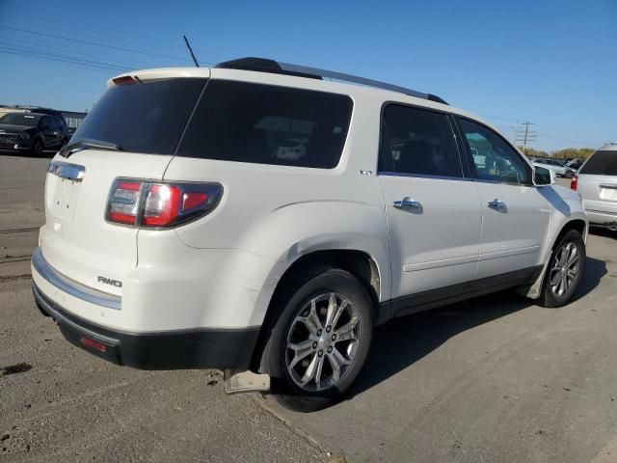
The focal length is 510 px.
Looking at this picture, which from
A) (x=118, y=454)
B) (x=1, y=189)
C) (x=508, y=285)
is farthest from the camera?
(x=1, y=189)

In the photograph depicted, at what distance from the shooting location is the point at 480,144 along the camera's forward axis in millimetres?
4184

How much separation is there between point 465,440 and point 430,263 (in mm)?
1182

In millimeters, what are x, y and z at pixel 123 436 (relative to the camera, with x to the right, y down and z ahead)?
(-954, 1059, 2652)

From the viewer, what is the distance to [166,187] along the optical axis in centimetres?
234

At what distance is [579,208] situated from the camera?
529 cm

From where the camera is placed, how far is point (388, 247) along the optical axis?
10.5 feet

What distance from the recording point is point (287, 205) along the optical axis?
104 inches

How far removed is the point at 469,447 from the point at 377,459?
1.75 ft

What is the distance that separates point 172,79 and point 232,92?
1.11 ft

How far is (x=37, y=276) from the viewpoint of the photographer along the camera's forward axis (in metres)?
2.96

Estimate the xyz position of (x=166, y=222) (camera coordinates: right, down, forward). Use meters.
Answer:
(-0.65, -0.04, 2.34)

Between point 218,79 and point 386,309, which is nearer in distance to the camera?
point 218,79

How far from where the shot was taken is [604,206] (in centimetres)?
911

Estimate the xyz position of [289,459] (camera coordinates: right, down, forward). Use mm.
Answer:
(-93, 1129, 2541)

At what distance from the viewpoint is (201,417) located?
288cm

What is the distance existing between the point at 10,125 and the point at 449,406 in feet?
66.2

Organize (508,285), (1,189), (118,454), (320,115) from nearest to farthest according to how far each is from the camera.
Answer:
(118,454) → (320,115) → (508,285) → (1,189)

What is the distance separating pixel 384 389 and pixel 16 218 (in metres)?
6.64

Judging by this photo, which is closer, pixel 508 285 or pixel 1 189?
pixel 508 285

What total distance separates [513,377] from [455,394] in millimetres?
573

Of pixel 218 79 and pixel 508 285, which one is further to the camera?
pixel 508 285

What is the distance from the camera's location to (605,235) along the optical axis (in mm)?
10625
